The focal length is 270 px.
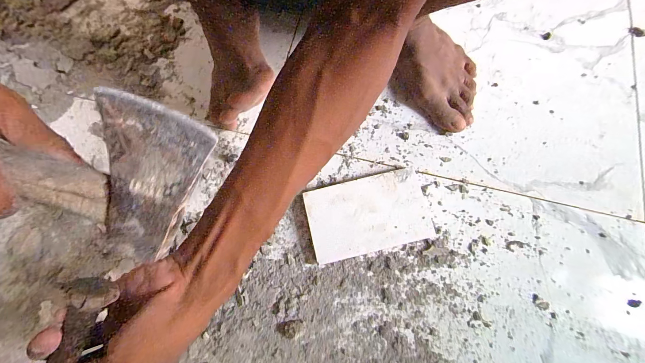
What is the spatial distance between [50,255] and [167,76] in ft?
0.906

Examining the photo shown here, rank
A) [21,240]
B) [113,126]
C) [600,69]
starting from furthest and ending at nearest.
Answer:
[600,69]
[21,240]
[113,126]

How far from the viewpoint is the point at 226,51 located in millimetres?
330

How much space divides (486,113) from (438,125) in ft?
0.242

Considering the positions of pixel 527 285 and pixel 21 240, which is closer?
pixel 527 285

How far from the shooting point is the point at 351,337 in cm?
30.6

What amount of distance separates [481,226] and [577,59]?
28.9cm

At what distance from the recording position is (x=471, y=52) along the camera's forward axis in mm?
410

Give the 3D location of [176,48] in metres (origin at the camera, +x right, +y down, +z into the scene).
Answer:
(-0.222, -0.202, 0.418)

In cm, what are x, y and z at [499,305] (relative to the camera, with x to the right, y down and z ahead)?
(20.0, 14.0, 30.9)

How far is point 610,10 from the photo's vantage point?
40.9 centimetres

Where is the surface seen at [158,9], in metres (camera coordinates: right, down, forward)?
(-0.262, -0.275, 0.439)

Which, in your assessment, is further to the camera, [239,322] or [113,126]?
[239,322]

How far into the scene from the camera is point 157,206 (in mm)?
166

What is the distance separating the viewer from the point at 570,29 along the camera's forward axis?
0.408 m

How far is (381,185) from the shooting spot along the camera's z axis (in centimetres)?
34.1

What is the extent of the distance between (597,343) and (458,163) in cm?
23.9

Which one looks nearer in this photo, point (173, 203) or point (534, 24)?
point (173, 203)

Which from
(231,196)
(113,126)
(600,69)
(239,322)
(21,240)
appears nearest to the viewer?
(113,126)

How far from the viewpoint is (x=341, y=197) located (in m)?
0.337

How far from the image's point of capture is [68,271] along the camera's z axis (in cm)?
33.0

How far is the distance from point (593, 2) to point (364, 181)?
445 mm

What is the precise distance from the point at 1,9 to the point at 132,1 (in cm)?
19.4
